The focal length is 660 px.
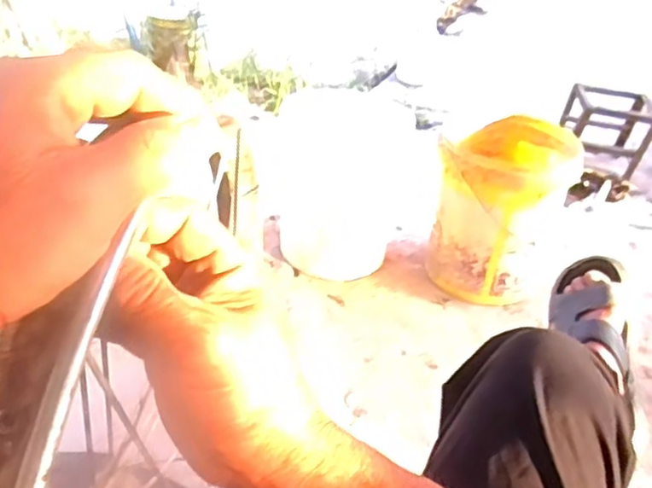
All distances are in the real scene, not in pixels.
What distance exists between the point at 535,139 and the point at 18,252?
4.945 feet

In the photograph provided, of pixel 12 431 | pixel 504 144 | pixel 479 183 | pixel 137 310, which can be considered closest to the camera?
pixel 12 431

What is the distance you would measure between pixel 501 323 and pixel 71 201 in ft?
4.493

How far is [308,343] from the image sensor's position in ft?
4.738

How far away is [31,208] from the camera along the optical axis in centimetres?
19.9

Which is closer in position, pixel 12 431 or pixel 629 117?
pixel 12 431

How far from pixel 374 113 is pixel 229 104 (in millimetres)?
544

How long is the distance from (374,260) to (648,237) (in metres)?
0.995

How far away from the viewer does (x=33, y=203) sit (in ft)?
0.656

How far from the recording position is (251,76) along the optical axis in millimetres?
2635

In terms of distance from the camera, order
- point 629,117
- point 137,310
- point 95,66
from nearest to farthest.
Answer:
point 95,66, point 137,310, point 629,117

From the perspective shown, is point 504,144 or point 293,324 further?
point 504,144

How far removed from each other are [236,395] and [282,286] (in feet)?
4.158

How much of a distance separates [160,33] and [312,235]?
4.630 ft

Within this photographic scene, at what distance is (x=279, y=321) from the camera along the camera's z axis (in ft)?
4.822

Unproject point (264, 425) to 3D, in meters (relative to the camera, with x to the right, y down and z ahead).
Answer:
(-0.025, 0.074, 0.272)

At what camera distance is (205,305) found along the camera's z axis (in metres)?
0.272

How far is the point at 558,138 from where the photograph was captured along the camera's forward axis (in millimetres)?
1518

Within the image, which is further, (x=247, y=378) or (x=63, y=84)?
(x=247, y=378)

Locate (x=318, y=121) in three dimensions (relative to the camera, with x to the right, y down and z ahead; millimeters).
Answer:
(-26, -445, 2412)

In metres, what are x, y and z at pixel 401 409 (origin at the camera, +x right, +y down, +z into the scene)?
(0.142, 0.311, 1.248)

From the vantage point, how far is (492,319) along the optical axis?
148.7 cm

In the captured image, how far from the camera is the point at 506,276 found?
1.514 m
